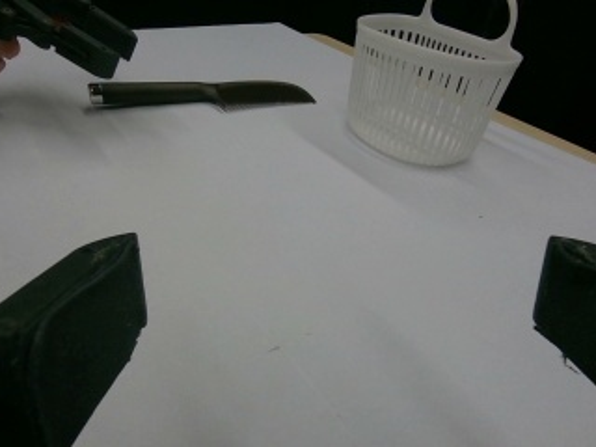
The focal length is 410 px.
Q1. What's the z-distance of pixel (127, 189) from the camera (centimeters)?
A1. That's 27.8 cm.

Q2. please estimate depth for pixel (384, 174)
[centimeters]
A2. I'd estimate 33.4 cm.

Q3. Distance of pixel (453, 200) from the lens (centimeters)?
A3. I'd estimate 31.5 cm.

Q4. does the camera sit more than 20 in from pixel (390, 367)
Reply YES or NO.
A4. NO

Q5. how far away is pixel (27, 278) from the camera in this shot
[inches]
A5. Estimated at 8.2 in.

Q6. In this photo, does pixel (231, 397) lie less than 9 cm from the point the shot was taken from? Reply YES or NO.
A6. NO

